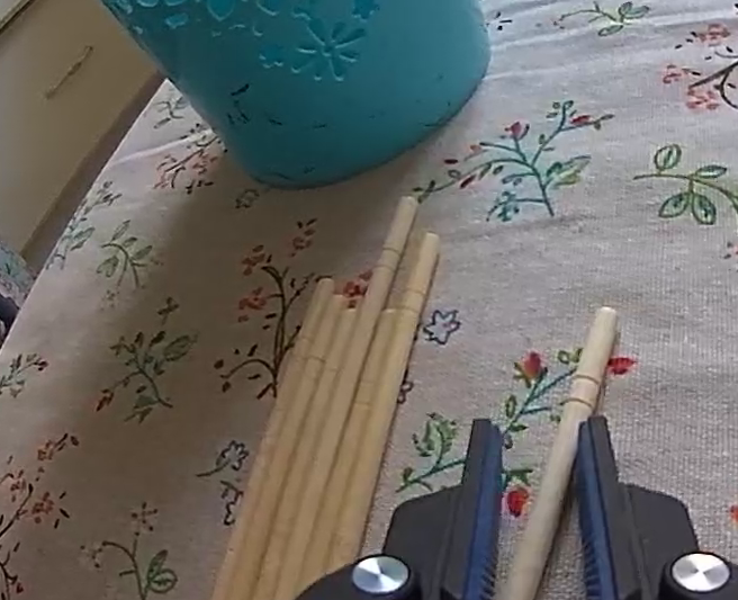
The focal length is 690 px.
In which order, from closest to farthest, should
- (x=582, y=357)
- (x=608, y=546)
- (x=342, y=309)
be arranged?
(x=608, y=546) < (x=582, y=357) < (x=342, y=309)

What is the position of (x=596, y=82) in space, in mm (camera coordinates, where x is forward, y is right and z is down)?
(191, 66, -65)

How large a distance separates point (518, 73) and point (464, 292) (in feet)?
0.29

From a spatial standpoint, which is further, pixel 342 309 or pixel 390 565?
pixel 342 309

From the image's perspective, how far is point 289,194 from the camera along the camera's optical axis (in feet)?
0.74

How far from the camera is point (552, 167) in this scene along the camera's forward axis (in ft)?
0.58

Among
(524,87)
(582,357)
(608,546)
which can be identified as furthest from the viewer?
(524,87)

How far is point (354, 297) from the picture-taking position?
182mm

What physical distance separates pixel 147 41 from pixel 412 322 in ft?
0.37

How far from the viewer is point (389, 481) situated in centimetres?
14.4

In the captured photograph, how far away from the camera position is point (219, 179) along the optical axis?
251 millimetres

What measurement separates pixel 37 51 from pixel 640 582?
54.21 inches

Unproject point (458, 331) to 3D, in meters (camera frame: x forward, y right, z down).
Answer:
(0.159, 0.021, 0.007)

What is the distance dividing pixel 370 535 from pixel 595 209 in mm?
93

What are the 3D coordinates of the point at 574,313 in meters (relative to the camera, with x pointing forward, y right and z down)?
(0.147, 0.045, 0.003)

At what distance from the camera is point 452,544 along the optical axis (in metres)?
0.09

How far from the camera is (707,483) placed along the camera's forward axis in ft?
0.36

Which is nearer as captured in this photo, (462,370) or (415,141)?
(462,370)

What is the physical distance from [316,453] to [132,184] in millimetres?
178

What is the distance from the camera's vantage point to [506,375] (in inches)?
5.72

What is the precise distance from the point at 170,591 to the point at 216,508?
2.4cm

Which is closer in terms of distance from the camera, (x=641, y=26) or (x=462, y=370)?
(x=462, y=370)

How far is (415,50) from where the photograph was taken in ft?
0.63
